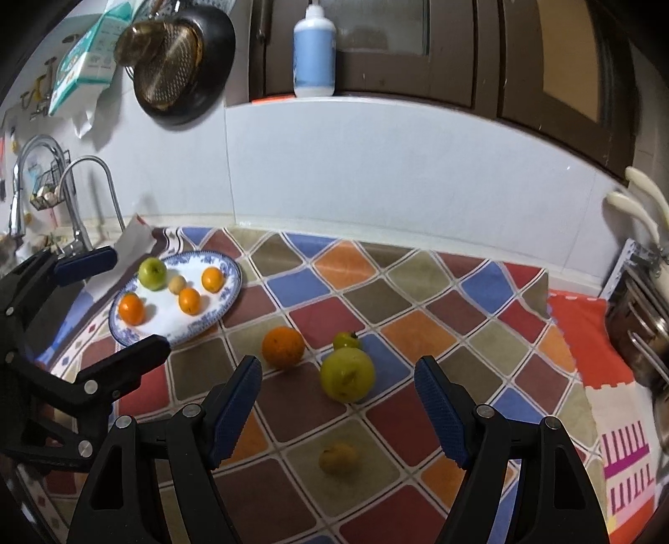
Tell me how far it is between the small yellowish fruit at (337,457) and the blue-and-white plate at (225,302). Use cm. Approx. 22.5 centimeters.
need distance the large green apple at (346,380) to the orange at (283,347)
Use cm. Approx. 6.8 centimeters.
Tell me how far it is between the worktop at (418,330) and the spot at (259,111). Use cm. Approx. 36.4 centimeters.
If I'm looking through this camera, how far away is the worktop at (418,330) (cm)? Approx. 28.8 centimeters.
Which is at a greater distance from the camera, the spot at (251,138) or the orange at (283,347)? The spot at (251,138).
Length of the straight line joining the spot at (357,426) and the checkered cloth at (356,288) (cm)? Approx. 19.2 centimeters.
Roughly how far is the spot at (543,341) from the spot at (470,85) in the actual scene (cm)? Approx. 38.4 centimeters.
